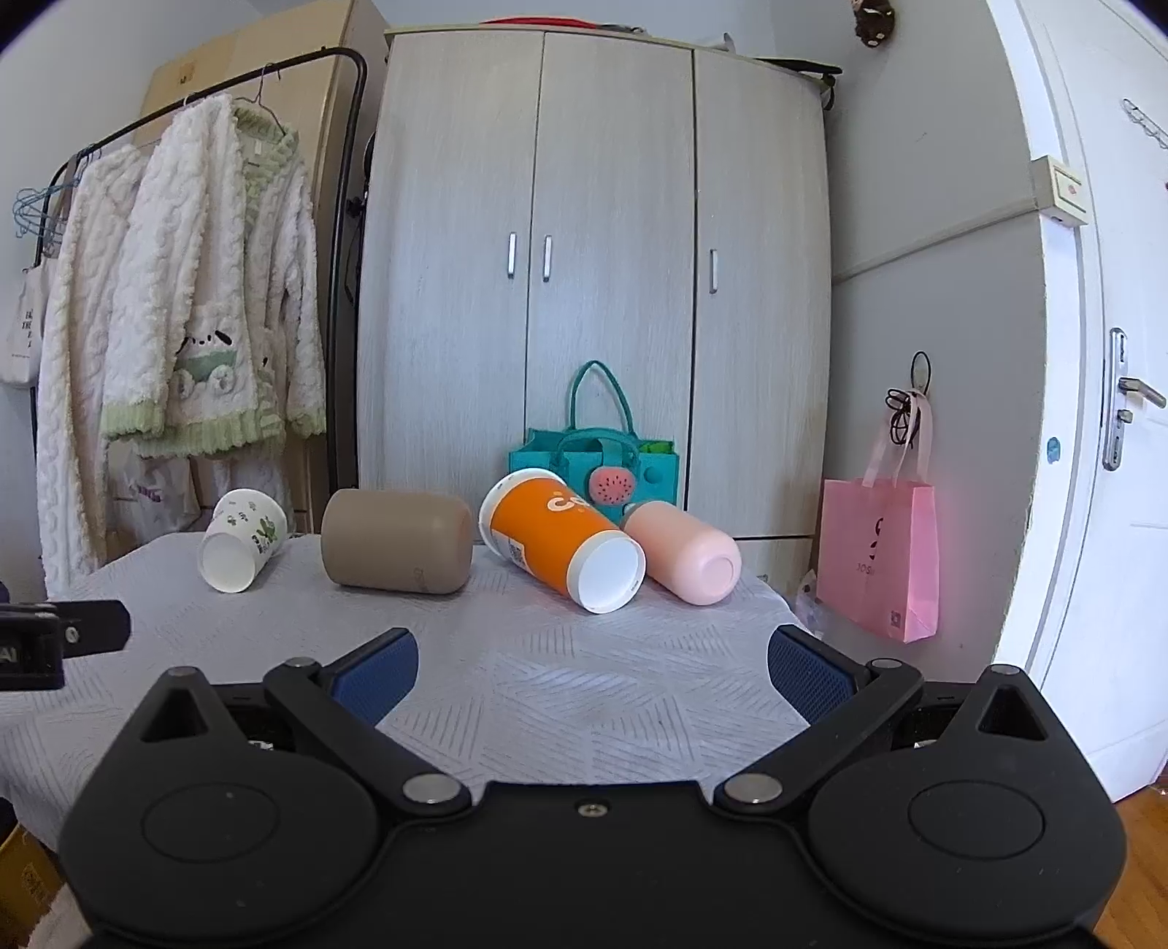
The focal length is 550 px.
How wide is the pink cup at (685, 552) from the gripper's point of view? Answer: Probably around 5.8 centimetres.
i need the depth for the pink bag at (877, 559) Answer: That's 86.3 centimetres.
I need to know which is nearer the camera, the teal bag at (596, 468) or the tan cup at (398, 539). Answer: The tan cup, by the look of it.
Could you figure out which of the wardrobe and the pink cup at (685, 552) is farther away? Answer: The wardrobe is deeper.
